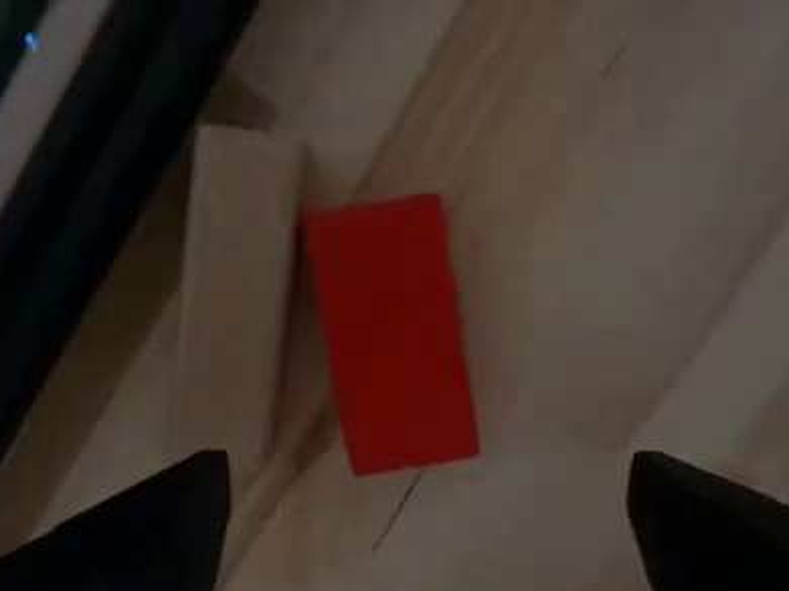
[request] From this camera angle, which side of the red bar block located at (393, 334) should you search to find the black frame rail located at (112, 181): left or right?
[reply] left
[request] Turn the picture a full 360 degrees. Is the red bar block located at (393, 334) now to the right or left of the black frame rail located at (112, 181)?
[reply] right
